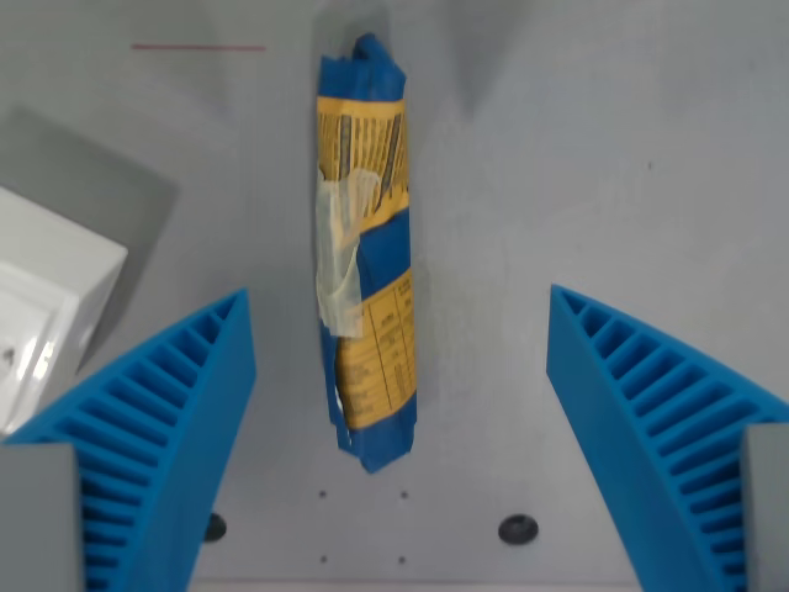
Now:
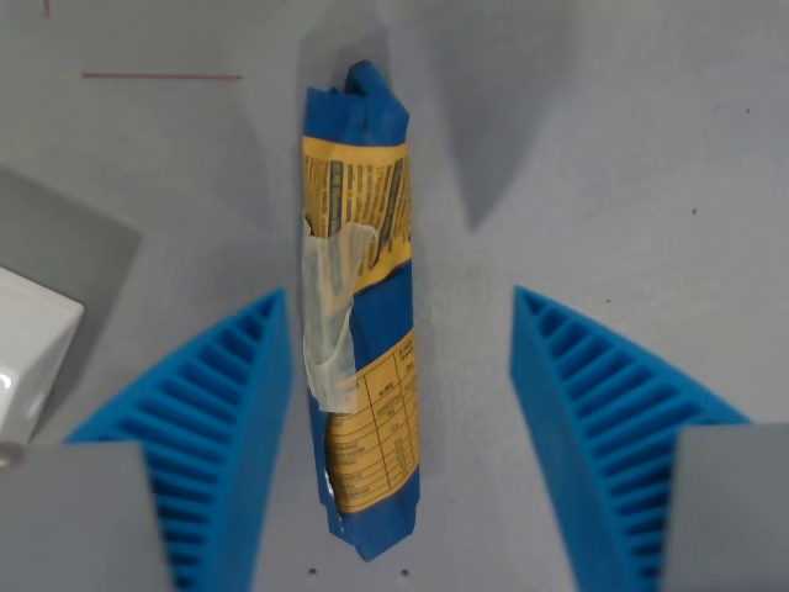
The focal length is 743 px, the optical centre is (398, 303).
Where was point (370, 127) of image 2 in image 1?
[374, 85]
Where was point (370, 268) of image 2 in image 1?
[373, 212]
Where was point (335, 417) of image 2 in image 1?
[344, 341]
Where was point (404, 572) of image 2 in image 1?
[404, 495]
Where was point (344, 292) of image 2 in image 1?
[352, 231]
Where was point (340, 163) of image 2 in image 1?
[349, 117]
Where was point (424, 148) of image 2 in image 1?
[420, 110]
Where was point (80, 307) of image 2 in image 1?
[125, 250]
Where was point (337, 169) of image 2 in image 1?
[346, 122]
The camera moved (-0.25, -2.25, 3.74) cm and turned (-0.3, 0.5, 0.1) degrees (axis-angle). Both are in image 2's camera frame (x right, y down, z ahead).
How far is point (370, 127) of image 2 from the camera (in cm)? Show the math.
In image 1: (374, 85)
Lens distortion: small
Corrected for the turn = (374, 85) rotated by (0.3, -0.5, -0.1) degrees = (367, 81)
Disparity in y = 81 - 127 = -46 px
Pixels from centre = 81 - 303 = -222 px
Depth = (focal length * move down - pixels from centre * move ahead) / disparity = (743 * (-2.25) - (-222) * 3.74) / (-46) = (-1671.75 - (-830.28)) / (-46) = -841.47 / (-46) = 18.3 cm
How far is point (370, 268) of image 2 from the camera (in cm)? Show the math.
In image 1: (373, 212)
Lens distortion: small
Corrected for the turn = (373, 212) rotated by (0.3, -0.5, -0.1) degrees = (366, 208)
Disparity in y = 208 - 268 = -60 px
Pixels from centre = 208 - 303 = -95 px
Depth = (focal length * move down - pixels from centre * move ahead) / disparity = (743 * (-2.25) - (-95) * 3.74) / (-60) = (-1671.75 - (-355.3)) / (-60) = -1316.45 / (-60) = 21.9 cm
